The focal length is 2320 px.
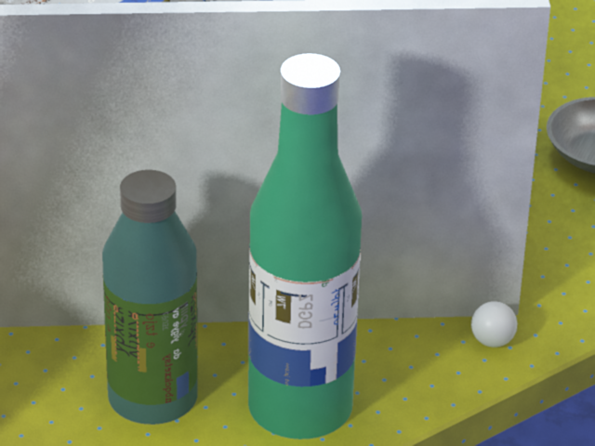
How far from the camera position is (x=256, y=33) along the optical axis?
49.47 inches

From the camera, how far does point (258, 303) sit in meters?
1.259

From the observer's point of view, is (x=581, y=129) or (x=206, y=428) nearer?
(x=206, y=428)

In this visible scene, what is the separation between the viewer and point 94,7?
4.091 feet

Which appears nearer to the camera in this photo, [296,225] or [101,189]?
[296,225]

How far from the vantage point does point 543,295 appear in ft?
4.620

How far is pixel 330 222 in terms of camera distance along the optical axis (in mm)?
1218

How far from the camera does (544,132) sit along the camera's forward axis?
154.1 centimetres

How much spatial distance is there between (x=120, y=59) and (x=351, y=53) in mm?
126

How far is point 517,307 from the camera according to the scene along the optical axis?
1.390 metres

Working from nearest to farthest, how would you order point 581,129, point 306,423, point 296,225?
point 296,225 → point 306,423 → point 581,129

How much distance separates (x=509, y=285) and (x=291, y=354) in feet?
0.575

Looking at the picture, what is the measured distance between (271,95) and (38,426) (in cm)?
22.9

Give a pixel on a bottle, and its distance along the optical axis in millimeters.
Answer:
(304, 265), 1226 millimeters

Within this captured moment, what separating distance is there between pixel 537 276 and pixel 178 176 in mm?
248

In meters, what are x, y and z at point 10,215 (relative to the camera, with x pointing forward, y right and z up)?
(1.323, -0.164, 0.005)

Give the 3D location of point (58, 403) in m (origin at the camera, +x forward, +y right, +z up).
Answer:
(1.324, -0.137, -0.103)

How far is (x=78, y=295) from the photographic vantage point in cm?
136.4
